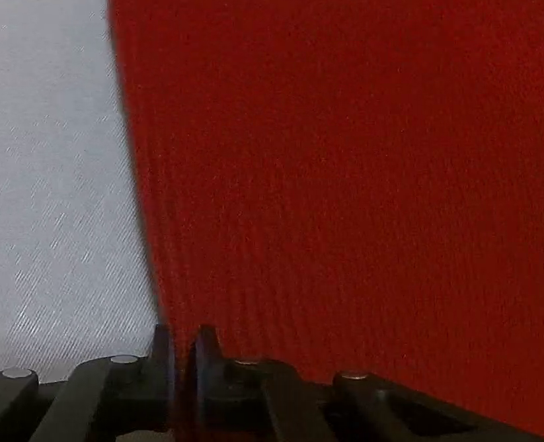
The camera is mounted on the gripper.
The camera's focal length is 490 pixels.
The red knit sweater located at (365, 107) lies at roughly 8.6 inches from the camera.
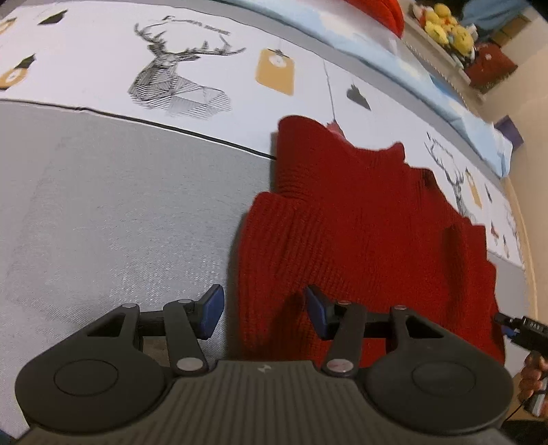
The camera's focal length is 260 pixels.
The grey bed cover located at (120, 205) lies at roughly 7.4 inches from the camera.
